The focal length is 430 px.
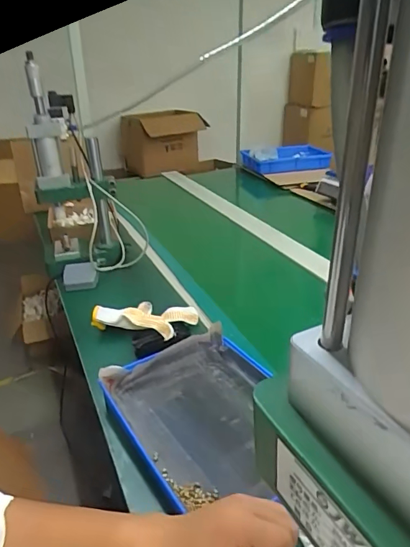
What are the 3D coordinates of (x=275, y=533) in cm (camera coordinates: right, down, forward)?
(5.7, 20.9, 34.6)

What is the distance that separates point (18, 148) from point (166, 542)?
4.741 feet

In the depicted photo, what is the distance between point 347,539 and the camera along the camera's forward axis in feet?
0.51

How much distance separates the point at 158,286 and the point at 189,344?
314mm

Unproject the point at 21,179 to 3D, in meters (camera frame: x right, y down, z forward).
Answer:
(-0.630, -0.323, 1.477)

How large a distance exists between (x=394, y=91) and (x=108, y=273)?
1.01 metres

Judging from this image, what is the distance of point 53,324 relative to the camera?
1909mm

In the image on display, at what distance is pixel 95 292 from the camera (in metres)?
1.03

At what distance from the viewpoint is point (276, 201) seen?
70.62 inches

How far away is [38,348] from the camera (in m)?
2.02

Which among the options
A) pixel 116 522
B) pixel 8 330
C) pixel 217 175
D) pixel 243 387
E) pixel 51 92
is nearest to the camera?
pixel 116 522

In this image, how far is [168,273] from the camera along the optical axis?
115.2cm

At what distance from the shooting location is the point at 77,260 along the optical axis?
1.07 meters

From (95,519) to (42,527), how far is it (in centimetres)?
5.4

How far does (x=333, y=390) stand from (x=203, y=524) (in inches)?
10.99

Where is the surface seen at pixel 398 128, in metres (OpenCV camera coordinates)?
(0.057, -0.043, 0.127)

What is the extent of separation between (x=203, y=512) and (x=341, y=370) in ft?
0.95

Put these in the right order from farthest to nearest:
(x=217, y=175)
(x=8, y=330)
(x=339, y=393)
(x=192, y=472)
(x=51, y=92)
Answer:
(x=8, y=330) → (x=217, y=175) → (x=51, y=92) → (x=192, y=472) → (x=339, y=393)

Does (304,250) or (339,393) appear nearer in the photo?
(339,393)

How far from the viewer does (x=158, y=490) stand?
519 mm

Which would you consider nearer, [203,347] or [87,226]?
[203,347]

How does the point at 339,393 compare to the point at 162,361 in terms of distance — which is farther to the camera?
the point at 162,361

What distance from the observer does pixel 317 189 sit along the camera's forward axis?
1582mm
